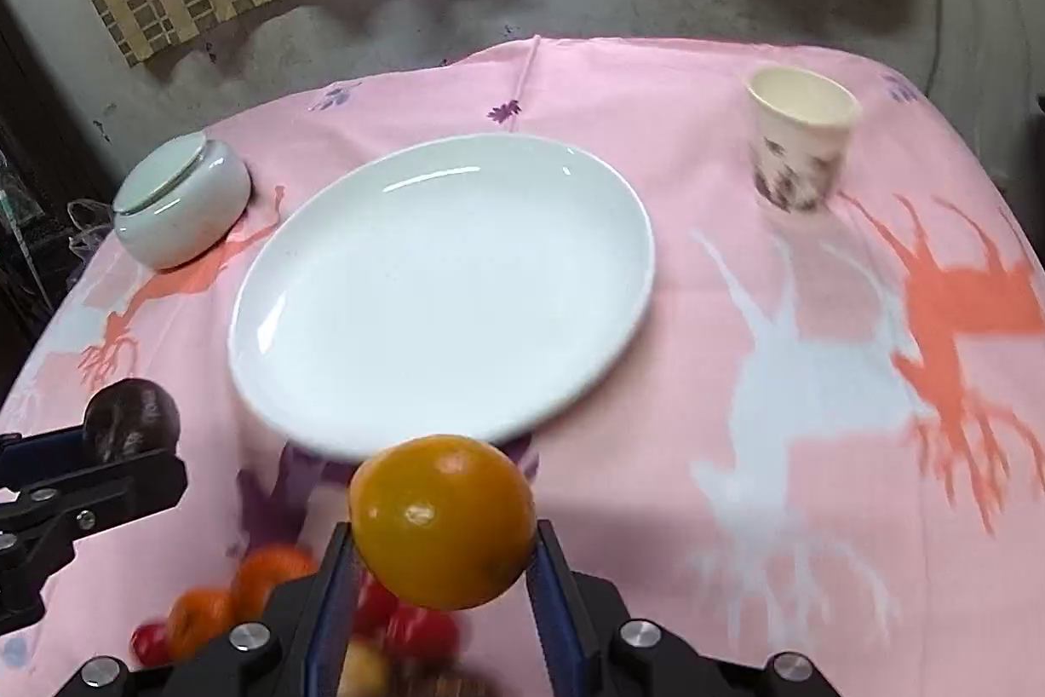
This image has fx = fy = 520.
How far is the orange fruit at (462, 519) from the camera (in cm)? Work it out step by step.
True size: about 3.8 cm
Endpoints: (354, 541), (534, 505)
Apparent size = sqrt((534 - 354)^2 + (541 - 505)^2) = 184 px
Distance = focal length * true size / apparent size = 520 * 3.8 / 184 = 10.7 cm
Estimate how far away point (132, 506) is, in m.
0.128
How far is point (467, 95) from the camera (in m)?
0.427
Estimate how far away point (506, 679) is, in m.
0.196
